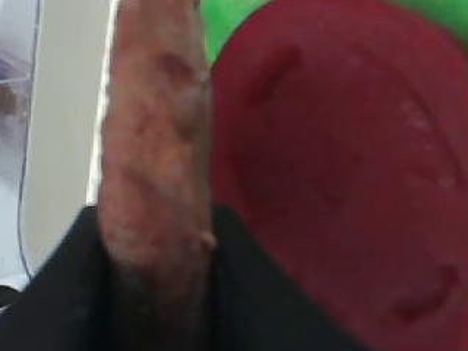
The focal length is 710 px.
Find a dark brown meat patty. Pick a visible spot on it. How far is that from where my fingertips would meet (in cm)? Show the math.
Where the fingertips would meet: at (154, 252), depth ≈ 12.2 cm
Dark brown meat patty: at (154, 145), depth ≈ 9.9 cm
Forward = object depth - fingertip depth = 9.9 - 12.2 = -2.3 cm
Right of the fingertips ≈ 0.0 cm
Down from the fingertips ≈ -2.0 cm
Distance = √(forward² + right² + down²) = √((-2.3)² + 0.0² + (-2.0)²) = 3.0 cm
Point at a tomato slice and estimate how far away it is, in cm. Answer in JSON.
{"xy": [359, 174], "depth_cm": 15.2}
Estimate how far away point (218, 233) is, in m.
0.105
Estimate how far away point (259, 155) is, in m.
0.172
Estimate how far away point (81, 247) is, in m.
0.100
